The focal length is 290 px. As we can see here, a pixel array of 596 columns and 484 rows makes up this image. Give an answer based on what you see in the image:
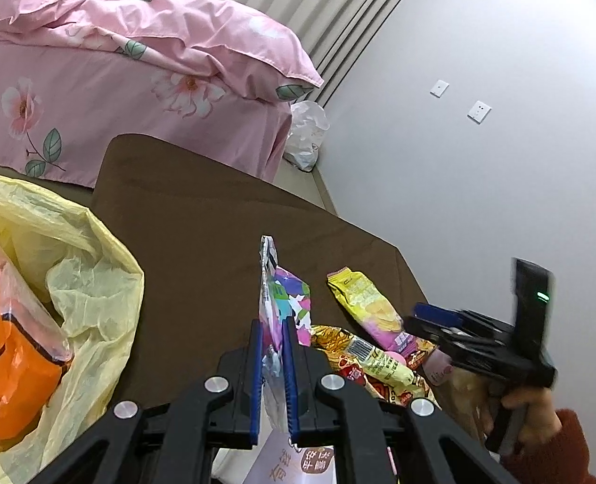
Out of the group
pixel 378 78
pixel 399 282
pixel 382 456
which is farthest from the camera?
pixel 378 78

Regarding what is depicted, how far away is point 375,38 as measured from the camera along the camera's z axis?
5.761 ft

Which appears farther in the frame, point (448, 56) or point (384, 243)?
point (448, 56)

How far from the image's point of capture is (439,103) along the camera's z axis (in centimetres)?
111.5

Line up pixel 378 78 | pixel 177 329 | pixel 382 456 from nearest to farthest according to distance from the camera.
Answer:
pixel 382 456 < pixel 177 329 < pixel 378 78

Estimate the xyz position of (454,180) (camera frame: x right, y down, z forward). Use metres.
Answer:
(0.607, -0.243, 0.983)

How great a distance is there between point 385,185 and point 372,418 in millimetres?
1375

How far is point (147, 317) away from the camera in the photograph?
160mm

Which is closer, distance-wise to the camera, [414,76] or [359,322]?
[359,322]

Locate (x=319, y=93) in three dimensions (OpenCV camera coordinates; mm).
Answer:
(190, -1178, 2093)

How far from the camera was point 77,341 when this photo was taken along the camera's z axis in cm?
12.2

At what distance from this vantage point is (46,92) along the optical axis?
0.950ft

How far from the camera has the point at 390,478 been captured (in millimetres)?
42

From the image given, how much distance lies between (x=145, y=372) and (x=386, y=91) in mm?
1800

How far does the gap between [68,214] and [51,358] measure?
95 mm

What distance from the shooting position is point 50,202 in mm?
140

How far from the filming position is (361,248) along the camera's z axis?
0.48 metres

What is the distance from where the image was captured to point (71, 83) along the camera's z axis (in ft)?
0.98

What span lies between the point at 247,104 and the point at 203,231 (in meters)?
0.26

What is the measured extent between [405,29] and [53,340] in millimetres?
2185

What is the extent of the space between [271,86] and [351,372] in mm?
382

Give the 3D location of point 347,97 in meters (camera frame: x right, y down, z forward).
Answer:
(0.378, -1.042, 1.892)
